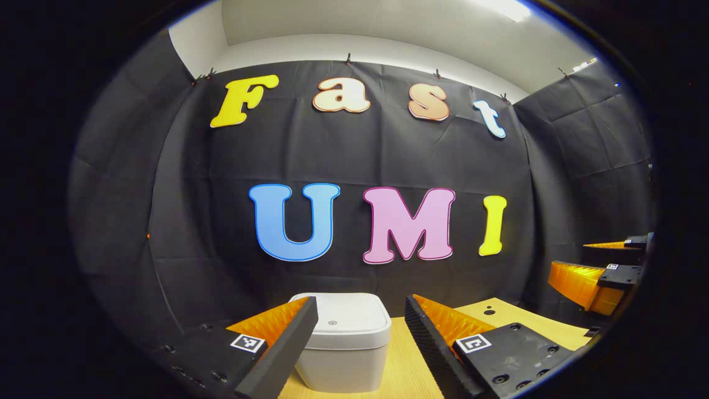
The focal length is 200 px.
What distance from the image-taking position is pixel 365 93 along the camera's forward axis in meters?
0.73

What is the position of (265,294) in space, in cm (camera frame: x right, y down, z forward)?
(-36.5, 43.0, 65.3)

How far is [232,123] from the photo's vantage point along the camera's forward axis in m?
0.66

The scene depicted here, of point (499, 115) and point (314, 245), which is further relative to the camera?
point (499, 115)

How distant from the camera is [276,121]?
2.225 feet

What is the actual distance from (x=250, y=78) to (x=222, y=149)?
0.43 meters

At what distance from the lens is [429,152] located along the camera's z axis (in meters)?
0.72

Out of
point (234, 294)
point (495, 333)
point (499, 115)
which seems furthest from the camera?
point (499, 115)

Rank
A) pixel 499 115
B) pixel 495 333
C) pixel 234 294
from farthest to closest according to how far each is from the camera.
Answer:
pixel 499 115 → pixel 234 294 → pixel 495 333

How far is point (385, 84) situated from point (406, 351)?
1.19 meters

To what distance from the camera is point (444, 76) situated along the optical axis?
2.684 ft

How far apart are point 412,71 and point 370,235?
0.90 metres

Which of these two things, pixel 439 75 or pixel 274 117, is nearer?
pixel 274 117

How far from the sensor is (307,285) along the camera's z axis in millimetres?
663

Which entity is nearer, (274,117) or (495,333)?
(495,333)

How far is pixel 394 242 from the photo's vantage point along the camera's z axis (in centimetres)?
68.9

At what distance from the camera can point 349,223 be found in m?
0.68

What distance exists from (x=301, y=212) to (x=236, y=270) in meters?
0.40

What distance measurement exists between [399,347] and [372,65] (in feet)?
4.38

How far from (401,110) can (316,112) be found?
0.34m

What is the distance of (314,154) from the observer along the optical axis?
0.69 meters

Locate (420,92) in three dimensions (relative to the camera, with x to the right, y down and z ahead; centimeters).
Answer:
(29.8, -56.6, 75.4)

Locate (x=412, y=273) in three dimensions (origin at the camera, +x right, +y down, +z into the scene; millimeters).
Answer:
(225, 324, 692)
